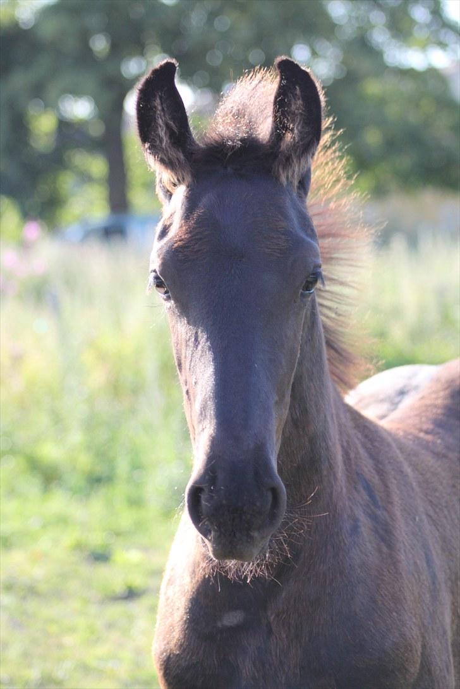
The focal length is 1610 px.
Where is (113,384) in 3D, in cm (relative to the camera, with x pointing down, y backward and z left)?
(43, -1731, 126)

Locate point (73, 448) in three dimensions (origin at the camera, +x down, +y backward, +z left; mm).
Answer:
(1008, -15492, 1507)

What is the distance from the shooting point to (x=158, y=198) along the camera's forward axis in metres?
5.94

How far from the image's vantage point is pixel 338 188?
278 inches

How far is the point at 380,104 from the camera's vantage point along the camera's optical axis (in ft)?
163

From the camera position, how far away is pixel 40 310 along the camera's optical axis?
20.0 m

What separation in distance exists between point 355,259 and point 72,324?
11081 mm

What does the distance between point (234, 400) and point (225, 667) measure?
1.14m

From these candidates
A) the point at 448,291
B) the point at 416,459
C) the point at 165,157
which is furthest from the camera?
the point at 448,291

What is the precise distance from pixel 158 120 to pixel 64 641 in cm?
544

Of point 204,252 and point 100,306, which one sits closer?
point 204,252

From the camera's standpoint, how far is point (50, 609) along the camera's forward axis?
427 inches

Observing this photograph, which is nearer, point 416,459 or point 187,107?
point 187,107

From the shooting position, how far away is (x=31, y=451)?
15.8m

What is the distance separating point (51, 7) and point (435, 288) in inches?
1018

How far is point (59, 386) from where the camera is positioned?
55.9 feet

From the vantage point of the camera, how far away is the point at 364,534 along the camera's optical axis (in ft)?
17.4

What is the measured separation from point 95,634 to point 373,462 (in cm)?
472

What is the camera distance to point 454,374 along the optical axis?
805 cm

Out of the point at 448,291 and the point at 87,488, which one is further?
the point at 448,291

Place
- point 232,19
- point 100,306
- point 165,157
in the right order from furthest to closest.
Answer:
1. point 232,19
2. point 100,306
3. point 165,157

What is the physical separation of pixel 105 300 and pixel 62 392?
334 cm

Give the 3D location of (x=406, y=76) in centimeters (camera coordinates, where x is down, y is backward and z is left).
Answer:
(-877, -5259, -578)
